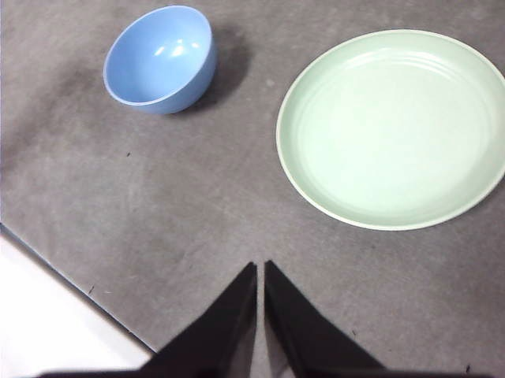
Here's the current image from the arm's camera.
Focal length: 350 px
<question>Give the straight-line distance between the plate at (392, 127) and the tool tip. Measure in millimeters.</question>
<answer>258</answer>
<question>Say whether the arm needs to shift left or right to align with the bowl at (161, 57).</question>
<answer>left</answer>
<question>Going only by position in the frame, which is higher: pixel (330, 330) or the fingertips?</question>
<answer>the fingertips</answer>
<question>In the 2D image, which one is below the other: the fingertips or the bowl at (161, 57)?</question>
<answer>the fingertips</answer>
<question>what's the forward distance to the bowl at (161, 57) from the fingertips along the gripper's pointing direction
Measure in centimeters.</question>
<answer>37.3</answer>
